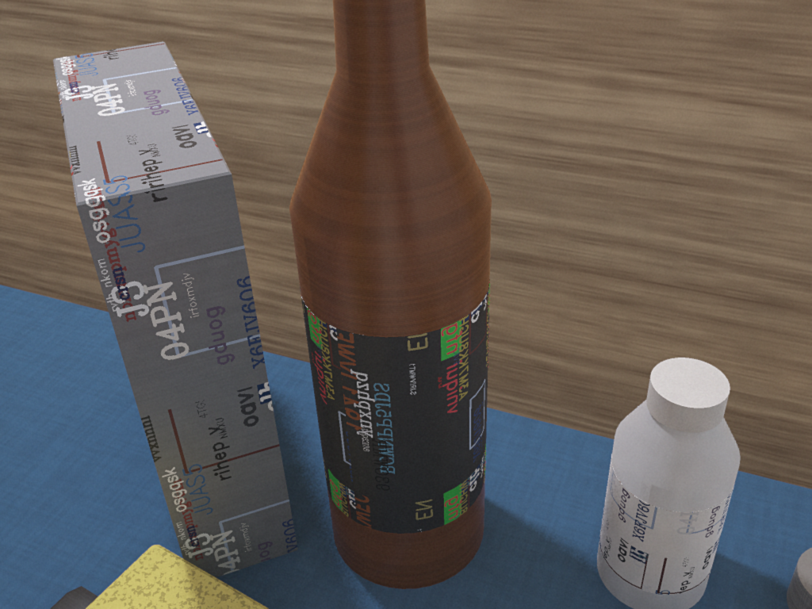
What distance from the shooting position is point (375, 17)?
10.44 inches

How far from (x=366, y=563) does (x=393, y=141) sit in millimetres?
209

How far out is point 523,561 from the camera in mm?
409

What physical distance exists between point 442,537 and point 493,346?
27.0 centimetres

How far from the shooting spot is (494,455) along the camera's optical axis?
18.32 inches

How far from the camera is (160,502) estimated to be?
1.468 ft

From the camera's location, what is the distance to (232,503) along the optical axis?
0.38 m

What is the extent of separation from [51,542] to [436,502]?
204 mm

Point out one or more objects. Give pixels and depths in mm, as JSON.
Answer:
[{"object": "box", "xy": [178, 300], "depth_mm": 317}]

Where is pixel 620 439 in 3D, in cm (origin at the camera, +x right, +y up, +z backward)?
(9.0, -5.6, -35.5)

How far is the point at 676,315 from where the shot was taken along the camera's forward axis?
22.03 inches

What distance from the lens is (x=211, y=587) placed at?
35.9 centimetres

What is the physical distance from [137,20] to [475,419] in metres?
0.41

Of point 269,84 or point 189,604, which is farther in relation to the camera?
point 269,84

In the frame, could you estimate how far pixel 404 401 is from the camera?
329 mm

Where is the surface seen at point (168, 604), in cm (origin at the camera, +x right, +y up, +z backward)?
(-9.9, -12.5, -35.3)

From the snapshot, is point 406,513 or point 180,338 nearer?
point 180,338

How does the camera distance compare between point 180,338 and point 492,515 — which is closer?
point 180,338
